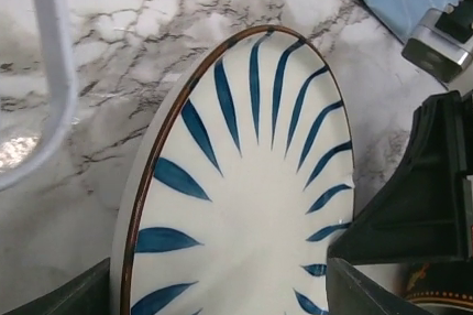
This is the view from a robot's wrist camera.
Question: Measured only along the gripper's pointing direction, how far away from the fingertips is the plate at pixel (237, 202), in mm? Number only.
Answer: 51

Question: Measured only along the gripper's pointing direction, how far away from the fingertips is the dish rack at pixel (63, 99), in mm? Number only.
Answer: 76

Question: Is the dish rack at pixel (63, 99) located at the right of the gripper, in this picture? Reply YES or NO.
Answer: NO

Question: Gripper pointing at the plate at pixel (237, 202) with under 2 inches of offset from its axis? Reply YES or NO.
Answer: YES

